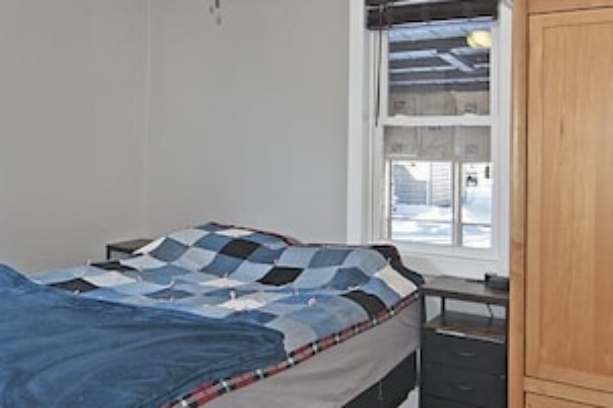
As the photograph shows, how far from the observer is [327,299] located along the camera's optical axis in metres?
2.90

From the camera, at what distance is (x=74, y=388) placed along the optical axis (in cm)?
181

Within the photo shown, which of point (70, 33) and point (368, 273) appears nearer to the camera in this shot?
point (368, 273)

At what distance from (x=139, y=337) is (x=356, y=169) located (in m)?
1.88

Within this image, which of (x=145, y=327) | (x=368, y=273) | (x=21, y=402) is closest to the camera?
(x=21, y=402)

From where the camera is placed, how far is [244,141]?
4197 mm

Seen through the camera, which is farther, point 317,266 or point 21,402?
point 317,266

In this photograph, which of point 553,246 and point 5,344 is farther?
point 553,246

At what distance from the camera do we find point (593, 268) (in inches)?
99.2

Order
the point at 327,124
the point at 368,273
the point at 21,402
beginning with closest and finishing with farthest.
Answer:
the point at 21,402 < the point at 368,273 < the point at 327,124

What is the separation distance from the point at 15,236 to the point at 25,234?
6 centimetres

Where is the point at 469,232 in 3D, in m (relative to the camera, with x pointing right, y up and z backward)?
(0.87, -0.14, -3.57)

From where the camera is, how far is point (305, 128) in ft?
13.0

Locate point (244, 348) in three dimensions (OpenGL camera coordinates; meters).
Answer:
(-0.20, -0.45, -2.19)

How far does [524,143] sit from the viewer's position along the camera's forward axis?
261cm

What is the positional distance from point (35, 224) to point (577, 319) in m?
2.94

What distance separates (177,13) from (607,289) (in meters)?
3.18

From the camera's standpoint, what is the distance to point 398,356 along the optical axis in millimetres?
3172

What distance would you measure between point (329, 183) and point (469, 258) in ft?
2.95

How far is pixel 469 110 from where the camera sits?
11.6 feet

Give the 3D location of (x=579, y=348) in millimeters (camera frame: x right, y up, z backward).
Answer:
(1022, -530, -2572)

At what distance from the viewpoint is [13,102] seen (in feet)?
12.2

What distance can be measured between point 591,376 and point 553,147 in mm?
857
